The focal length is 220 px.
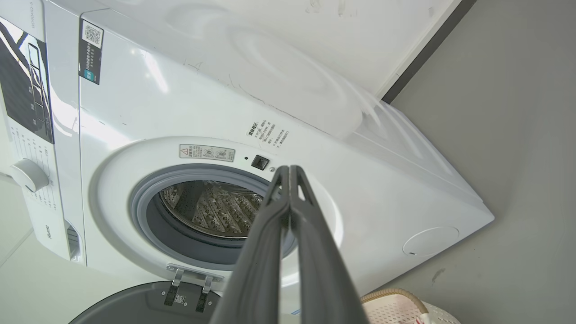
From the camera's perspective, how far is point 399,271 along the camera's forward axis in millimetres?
536

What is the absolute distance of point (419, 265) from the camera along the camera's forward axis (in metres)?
0.541

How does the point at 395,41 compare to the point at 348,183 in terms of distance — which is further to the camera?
the point at 395,41

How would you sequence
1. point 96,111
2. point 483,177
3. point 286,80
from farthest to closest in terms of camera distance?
point 483,177
point 286,80
point 96,111

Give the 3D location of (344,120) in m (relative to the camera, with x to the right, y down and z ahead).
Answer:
(0.100, -0.067, 0.385)

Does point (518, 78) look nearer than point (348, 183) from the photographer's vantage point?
No

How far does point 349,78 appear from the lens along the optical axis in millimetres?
860

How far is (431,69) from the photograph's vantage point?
0.775 m

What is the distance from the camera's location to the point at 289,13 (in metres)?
0.728

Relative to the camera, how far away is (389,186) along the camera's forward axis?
35.7 cm

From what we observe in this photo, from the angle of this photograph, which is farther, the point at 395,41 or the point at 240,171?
the point at 395,41

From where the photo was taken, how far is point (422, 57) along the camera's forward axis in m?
0.807

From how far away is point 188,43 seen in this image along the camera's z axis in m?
0.291

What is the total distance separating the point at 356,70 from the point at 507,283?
741mm

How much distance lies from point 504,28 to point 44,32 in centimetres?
94.5

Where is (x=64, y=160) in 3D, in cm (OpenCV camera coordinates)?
(-34.4, 0.3, 33.1)

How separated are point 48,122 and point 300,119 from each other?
0.347m

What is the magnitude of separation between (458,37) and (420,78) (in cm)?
16.4

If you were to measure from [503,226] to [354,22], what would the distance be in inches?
27.78

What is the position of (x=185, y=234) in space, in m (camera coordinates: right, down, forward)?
(-0.260, 0.193, 0.568)

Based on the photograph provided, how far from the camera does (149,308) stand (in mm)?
487

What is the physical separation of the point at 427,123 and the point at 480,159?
8.86 inches

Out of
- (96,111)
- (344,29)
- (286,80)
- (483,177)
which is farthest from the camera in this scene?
(344,29)
